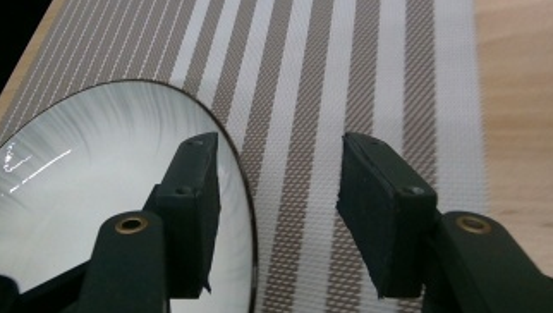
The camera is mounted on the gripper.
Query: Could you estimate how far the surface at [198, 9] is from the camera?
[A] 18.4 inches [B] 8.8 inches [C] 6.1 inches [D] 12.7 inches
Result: [B]
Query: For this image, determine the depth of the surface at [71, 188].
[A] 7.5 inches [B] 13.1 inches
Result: [A]
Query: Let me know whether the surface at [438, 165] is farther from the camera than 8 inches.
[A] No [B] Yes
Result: [A]
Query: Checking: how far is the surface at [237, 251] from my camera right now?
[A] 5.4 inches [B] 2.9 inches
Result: [A]
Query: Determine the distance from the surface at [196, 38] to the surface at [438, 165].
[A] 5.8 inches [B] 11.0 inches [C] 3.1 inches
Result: [A]
